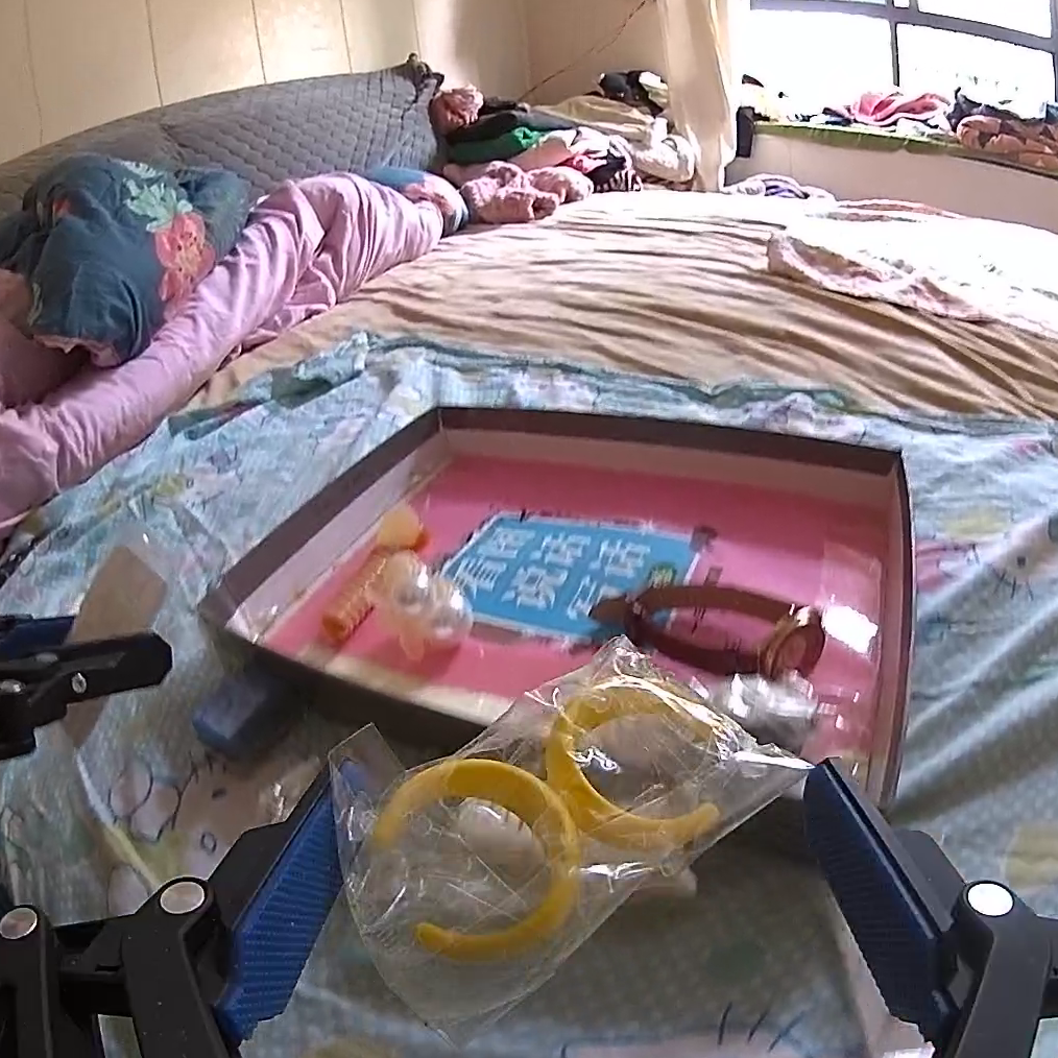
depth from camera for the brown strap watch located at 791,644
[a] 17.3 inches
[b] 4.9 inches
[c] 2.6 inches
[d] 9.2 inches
d
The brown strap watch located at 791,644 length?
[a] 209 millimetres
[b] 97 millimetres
b
